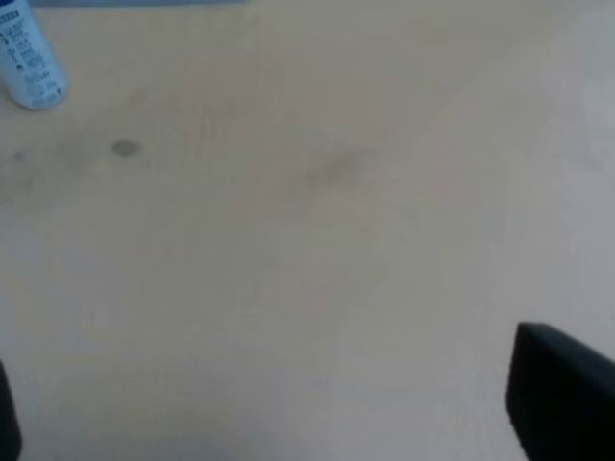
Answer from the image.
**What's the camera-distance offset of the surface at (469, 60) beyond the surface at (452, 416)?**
Estimated 184 millimetres.

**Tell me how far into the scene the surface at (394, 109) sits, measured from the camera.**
That's 519 millimetres.

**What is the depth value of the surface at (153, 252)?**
Somewhere near 443 millimetres.

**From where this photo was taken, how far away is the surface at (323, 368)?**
About 387 millimetres from the camera.

